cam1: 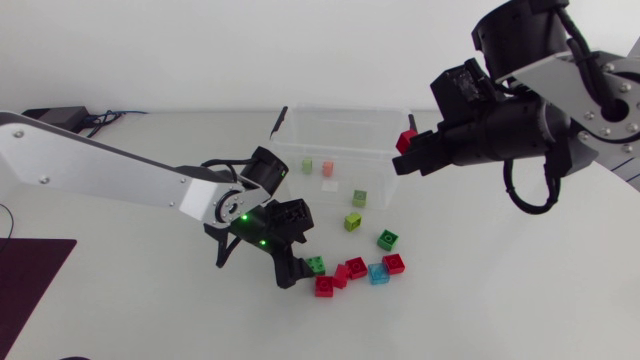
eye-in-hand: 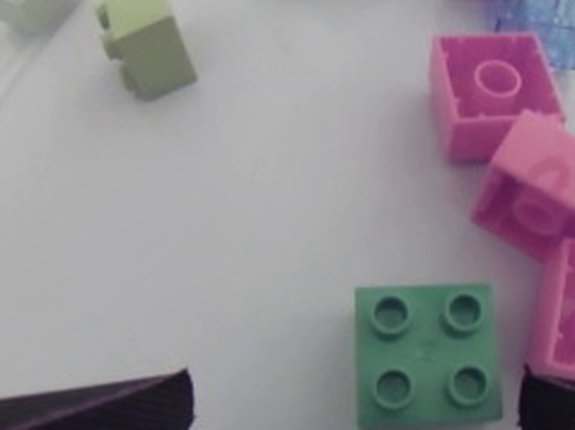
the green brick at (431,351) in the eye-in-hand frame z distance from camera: 12 cm
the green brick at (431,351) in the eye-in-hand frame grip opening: 3 cm
